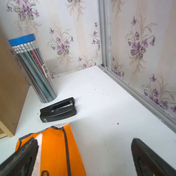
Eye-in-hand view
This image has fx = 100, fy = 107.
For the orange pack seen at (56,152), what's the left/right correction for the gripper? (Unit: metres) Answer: 0.038 metres left, roughly.
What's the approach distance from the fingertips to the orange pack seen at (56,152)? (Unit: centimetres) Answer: 2.6 centimetres from the fingertips.
